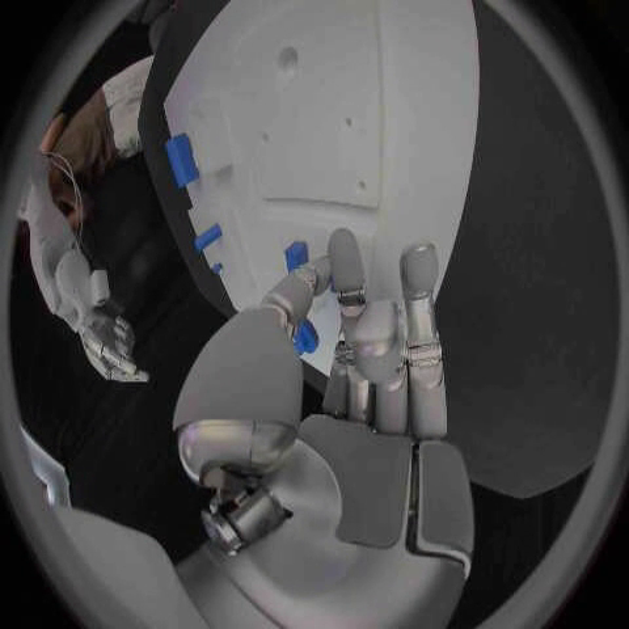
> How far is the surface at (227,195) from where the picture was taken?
0.188 meters
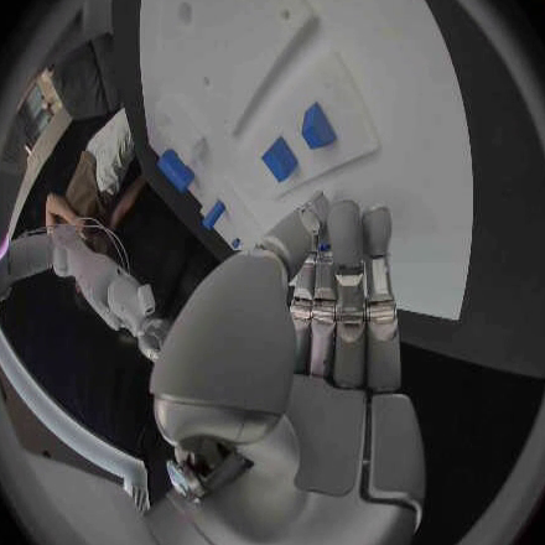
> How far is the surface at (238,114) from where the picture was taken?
0.111 meters
